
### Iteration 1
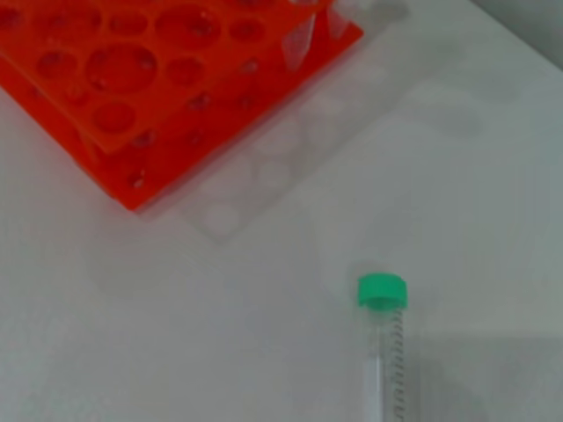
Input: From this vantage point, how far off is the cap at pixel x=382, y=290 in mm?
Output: 256
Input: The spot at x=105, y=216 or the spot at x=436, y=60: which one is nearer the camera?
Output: spot at x=105, y=216

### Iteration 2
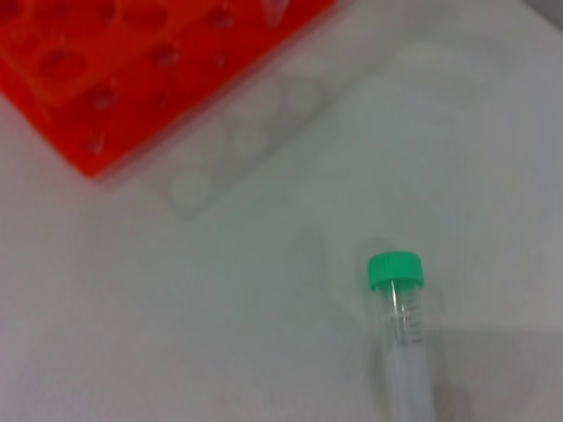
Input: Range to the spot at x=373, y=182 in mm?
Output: 283
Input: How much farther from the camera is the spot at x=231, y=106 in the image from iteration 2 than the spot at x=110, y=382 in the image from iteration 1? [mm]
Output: 61

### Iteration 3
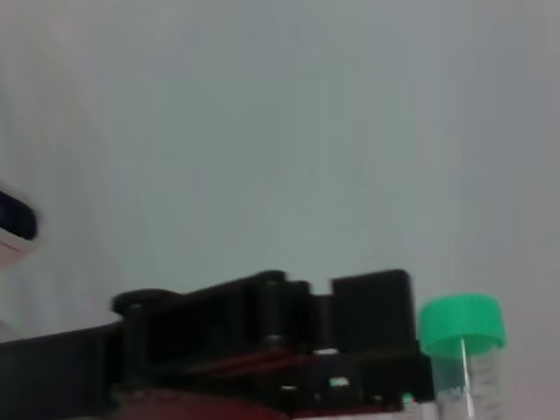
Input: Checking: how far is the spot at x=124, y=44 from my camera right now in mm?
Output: 1042
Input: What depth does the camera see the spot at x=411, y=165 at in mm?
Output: 683
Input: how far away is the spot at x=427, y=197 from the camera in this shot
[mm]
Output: 671
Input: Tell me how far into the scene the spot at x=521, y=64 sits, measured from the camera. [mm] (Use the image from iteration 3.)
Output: 596
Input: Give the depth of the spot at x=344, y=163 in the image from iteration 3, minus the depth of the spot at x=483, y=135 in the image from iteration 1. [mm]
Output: 423

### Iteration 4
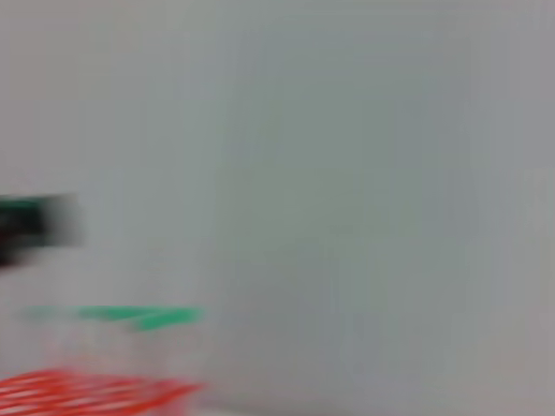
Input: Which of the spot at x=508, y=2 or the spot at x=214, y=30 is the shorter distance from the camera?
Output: spot at x=508, y=2
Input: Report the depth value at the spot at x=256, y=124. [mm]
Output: 646
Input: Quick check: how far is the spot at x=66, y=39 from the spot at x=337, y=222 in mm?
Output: 442
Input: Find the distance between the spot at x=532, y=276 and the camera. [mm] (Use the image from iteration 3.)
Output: 597
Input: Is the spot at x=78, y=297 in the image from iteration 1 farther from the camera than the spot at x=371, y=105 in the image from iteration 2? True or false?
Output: False
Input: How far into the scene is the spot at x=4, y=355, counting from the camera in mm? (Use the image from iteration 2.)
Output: 225
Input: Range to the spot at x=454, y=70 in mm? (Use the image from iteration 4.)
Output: 523
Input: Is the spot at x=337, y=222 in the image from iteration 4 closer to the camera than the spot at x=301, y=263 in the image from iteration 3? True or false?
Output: True
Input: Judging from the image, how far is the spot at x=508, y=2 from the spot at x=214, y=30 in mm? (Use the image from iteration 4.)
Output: 301
